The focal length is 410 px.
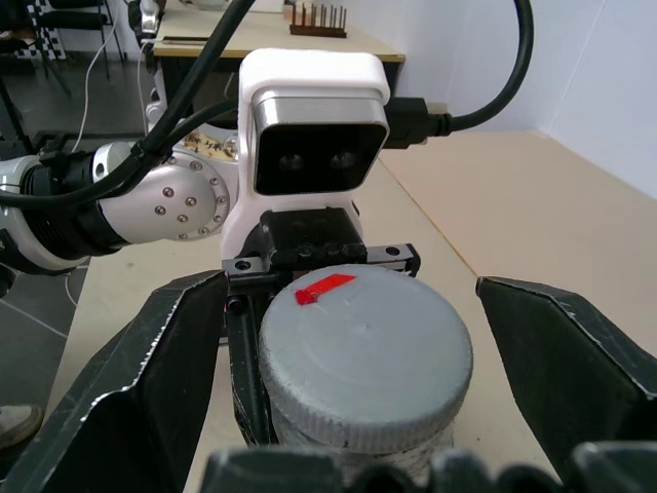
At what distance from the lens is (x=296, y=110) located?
0.12 meters

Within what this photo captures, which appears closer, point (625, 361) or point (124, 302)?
point (625, 361)

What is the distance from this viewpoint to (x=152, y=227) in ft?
0.77

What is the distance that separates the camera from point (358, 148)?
0.13 m

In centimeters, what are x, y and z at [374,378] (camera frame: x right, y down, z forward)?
(1.0, 2.5, 7.7)

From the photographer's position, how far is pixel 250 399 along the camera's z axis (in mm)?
123

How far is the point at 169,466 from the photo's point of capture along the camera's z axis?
0.211 ft

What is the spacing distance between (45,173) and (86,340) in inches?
6.48

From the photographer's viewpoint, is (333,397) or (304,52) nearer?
(333,397)

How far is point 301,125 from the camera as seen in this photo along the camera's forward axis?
117 mm

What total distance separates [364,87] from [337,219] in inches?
2.05

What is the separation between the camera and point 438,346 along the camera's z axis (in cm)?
8.4

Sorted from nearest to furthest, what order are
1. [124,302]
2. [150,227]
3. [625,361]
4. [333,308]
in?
[625,361], [333,308], [150,227], [124,302]

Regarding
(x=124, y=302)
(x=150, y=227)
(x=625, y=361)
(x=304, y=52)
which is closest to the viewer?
(x=625, y=361)

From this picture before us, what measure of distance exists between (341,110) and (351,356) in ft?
0.24

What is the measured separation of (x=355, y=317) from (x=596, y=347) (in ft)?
0.14

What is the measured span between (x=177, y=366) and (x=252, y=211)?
0.318ft

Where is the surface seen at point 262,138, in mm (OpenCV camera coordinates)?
(-18, -31, 119)

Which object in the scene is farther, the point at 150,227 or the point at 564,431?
the point at 150,227

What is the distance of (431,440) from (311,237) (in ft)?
0.29

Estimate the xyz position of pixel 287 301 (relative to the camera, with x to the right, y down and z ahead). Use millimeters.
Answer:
(-8, 13, 93)

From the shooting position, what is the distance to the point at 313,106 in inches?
4.70

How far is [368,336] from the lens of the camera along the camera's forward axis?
85 millimetres
